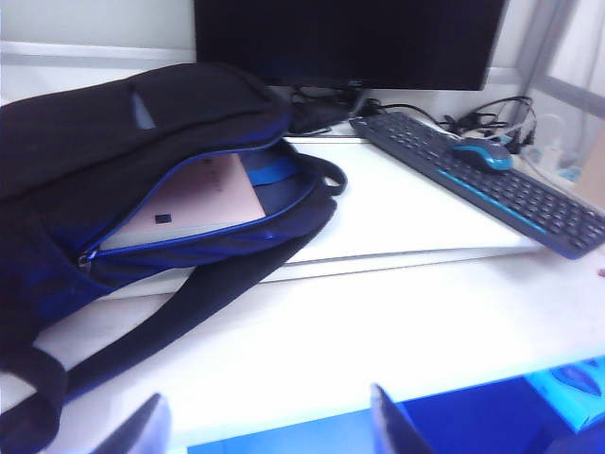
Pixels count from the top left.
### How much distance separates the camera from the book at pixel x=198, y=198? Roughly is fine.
The range from the camera to the book at pixel x=198, y=198 is 47 cm.

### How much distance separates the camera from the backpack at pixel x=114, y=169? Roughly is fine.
The range from the camera to the backpack at pixel x=114, y=169 is 36 cm.

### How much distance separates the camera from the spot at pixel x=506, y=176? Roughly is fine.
The range from the camera to the spot at pixel x=506, y=176 is 67 cm.

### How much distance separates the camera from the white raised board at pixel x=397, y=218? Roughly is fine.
The range from the camera to the white raised board at pixel x=397, y=218 is 57 cm.

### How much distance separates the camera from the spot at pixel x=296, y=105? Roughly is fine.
The range from the camera to the spot at pixel x=296, y=105 is 79 cm.

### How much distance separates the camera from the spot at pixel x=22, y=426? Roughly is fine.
The range from the camera to the spot at pixel x=22, y=426 is 29 cm.

